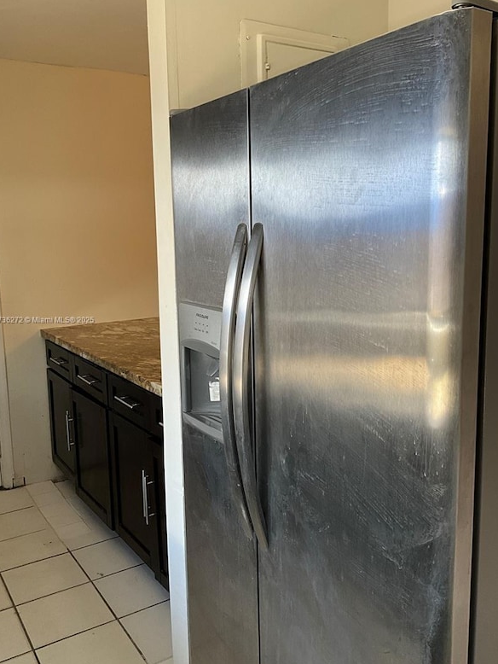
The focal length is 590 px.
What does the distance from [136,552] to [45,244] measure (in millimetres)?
1876

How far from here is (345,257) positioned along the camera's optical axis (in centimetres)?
103

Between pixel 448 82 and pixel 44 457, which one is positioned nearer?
pixel 448 82

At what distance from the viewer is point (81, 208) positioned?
3.61 metres

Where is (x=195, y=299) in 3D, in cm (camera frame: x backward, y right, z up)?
(-155, -14, 8)

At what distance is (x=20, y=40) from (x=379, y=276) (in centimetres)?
274

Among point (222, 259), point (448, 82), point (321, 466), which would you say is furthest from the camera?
point (222, 259)

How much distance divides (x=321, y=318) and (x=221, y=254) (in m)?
0.41

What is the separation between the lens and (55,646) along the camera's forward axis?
225 cm

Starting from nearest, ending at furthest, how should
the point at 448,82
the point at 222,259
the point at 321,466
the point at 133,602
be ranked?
the point at 448,82 < the point at 321,466 < the point at 222,259 < the point at 133,602

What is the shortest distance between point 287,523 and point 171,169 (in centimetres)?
96

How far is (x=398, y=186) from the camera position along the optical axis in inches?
35.9

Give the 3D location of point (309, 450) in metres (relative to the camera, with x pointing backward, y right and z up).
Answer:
(-1.18, 0.12, -0.23)

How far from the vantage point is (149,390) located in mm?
2316

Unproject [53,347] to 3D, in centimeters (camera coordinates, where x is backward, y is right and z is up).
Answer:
(-344, -113, -9)

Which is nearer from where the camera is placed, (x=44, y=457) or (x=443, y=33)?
(x=443, y=33)

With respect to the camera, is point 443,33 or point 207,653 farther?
point 207,653

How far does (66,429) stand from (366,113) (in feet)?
9.32

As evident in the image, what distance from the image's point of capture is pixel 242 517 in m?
1.42

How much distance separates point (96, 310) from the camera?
12.3 feet

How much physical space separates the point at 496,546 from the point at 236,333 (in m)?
0.64

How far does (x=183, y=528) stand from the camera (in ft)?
5.96

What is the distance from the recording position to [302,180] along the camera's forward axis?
1.11m
